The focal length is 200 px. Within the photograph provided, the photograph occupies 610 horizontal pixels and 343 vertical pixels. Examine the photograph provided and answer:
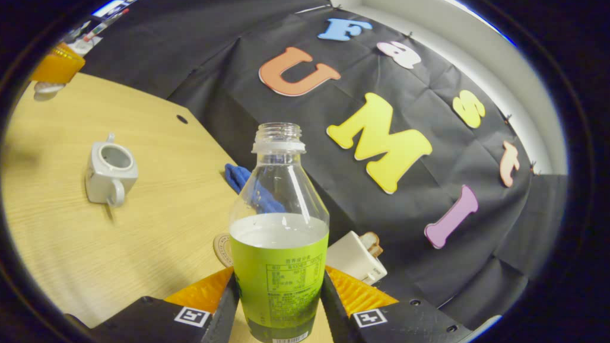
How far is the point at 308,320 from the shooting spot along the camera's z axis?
9.3 centimetres

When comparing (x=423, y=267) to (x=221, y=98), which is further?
(x=221, y=98)

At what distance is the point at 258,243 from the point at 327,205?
60.2 centimetres

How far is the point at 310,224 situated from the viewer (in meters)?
0.093

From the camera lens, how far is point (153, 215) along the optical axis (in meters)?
0.221

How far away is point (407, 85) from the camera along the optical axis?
72.6 centimetres

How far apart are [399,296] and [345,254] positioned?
1.472 ft

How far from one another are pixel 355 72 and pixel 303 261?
925 millimetres

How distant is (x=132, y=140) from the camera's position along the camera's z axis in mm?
296

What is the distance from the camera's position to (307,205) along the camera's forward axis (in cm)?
9.7

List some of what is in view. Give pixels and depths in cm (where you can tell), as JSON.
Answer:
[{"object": "bottle", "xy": [279, 244], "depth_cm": 8.4}, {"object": "teapot", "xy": [109, 172]}]

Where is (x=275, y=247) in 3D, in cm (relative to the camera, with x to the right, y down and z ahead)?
(-1.3, 4.1, 8.3)

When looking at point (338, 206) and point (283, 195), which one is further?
point (338, 206)

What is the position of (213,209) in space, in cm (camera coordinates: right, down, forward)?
(-19.8, 9.1, 36.9)

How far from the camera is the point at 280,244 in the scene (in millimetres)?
84

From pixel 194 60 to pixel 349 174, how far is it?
1.007 metres

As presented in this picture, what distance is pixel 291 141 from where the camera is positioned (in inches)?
3.98

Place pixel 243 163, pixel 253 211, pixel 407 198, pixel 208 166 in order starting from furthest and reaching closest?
pixel 243 163 > pixel 407 198 > pixel 208 166 > pixel 253 211
